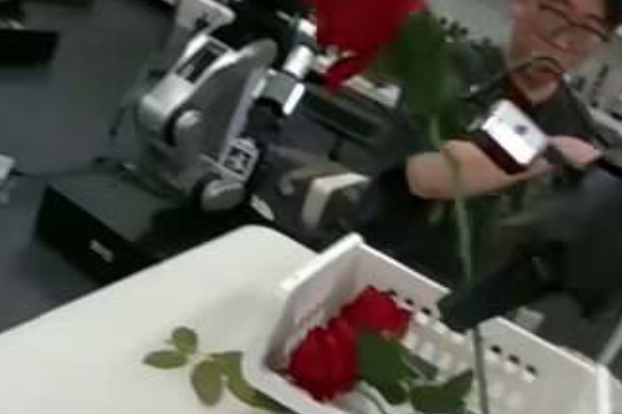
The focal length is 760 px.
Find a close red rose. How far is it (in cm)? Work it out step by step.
Pixel: (373, 309)
Endpoints: (345, 306), (410, 317)
Apparent size = √((410 − 345)² + (317 − 306)²) = 66 px
True size ≈ 8.1 cm
Distance = focal length × true size ÷ apparent size = 760 × 8.1 ÷ 66 = 93.3 cm
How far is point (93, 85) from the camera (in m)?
3.854
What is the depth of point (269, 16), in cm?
225.3
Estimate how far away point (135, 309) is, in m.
0.825
